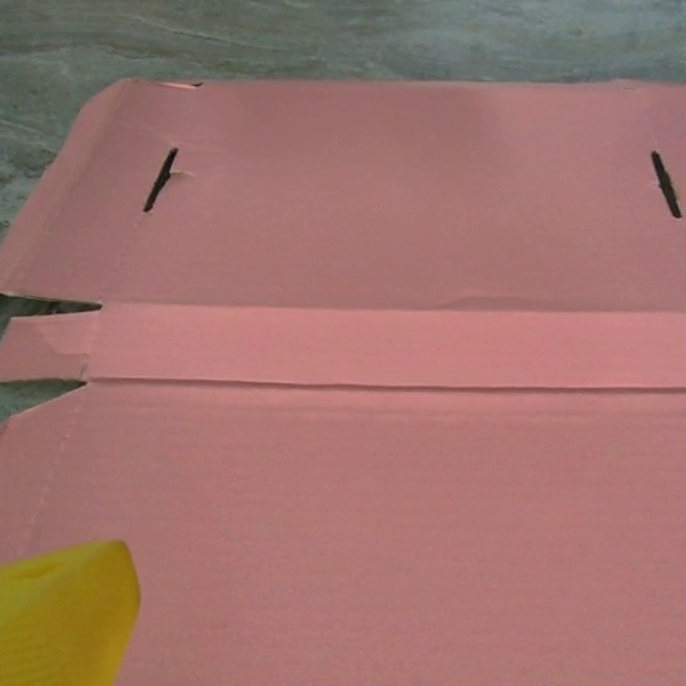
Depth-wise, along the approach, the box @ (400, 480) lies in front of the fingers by 0.062 metres.
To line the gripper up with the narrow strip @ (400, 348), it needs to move 0.006 metres left.
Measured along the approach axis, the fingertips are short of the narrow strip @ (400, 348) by 0.102 metres.
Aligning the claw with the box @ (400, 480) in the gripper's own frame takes 0.005 metres left and 0.031 metres down.
